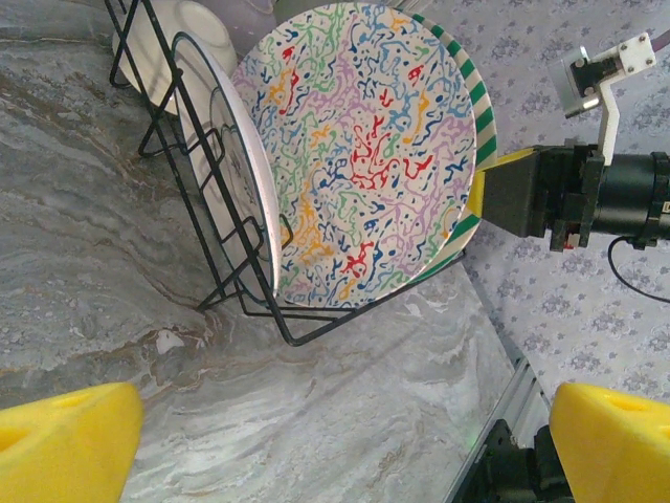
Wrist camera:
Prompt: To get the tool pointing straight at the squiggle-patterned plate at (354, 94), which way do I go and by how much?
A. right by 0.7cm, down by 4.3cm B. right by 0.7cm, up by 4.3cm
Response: B

